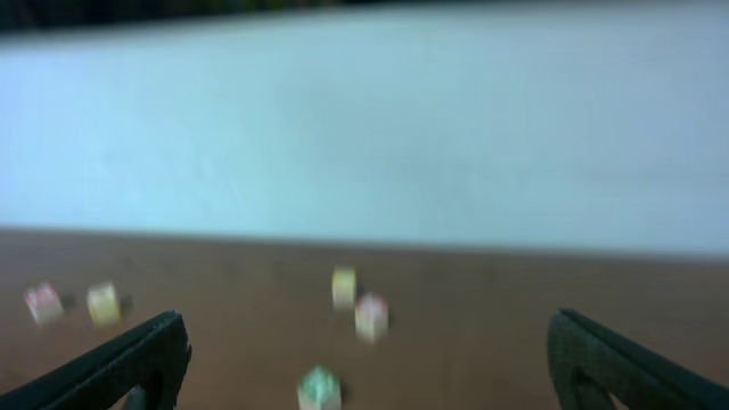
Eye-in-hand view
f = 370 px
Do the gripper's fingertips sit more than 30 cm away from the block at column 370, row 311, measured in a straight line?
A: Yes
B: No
A

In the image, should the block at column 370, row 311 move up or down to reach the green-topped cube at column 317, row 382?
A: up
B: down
B

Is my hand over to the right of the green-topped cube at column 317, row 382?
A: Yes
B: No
A

